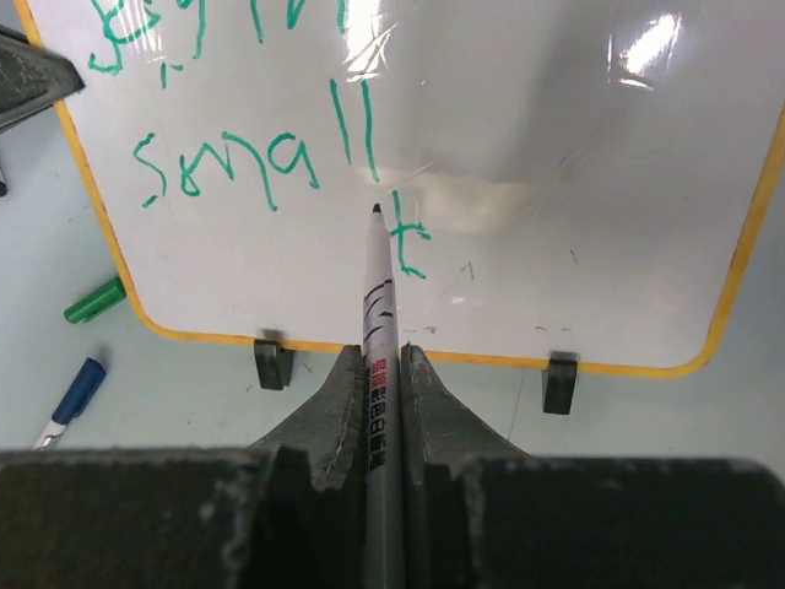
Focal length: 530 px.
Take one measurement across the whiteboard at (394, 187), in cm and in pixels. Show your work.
Actual size ≈ 30.8 cm
Opposite edges: (88, 187), (773, 187)
Size in the image = 773 - 88 = 685 px
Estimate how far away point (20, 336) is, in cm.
35.1
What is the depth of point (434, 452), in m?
0.075
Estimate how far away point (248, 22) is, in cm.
20.6
